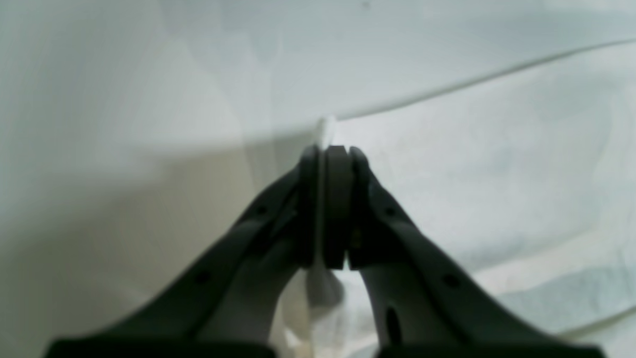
<question>If I'm looking through this camera, how far away is the spot at pixel [485, 268], in metres?</question>
<answer>Roughly 0.17 m.</answer>
<question>What's the distance to the spot at pixel [23, 16] from the camera position, in metres?</question>
<answer>Roughly 0.20 m.</answer>
<question>How far does the camera sit from the spot at pixel [100, 299], in metres?</question>
<answer>Roughly 0.16 m.</answer>
<question>Depth estimate for the spot at pixel [35, 231], please. Measure in metres.</question>
<answer>Roughly 0.17 m.</answer>
